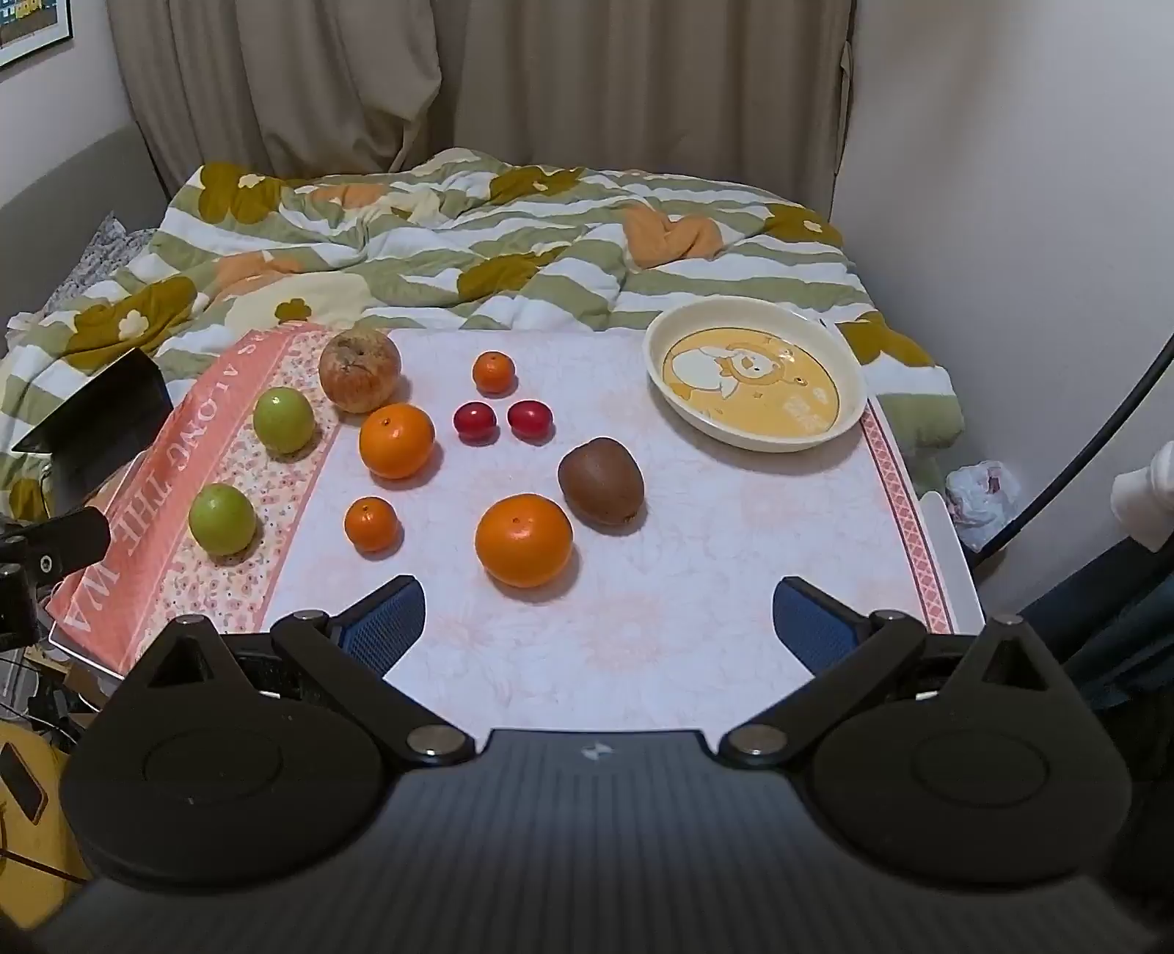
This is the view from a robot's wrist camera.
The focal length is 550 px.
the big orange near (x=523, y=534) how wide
5.9 cm
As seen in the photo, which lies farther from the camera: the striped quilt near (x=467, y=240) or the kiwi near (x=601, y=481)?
My answer is the striped quilt.
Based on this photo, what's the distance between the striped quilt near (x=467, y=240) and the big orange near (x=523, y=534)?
Straight line: 89.8 cm.
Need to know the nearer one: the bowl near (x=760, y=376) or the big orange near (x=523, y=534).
The big orange sits closer.
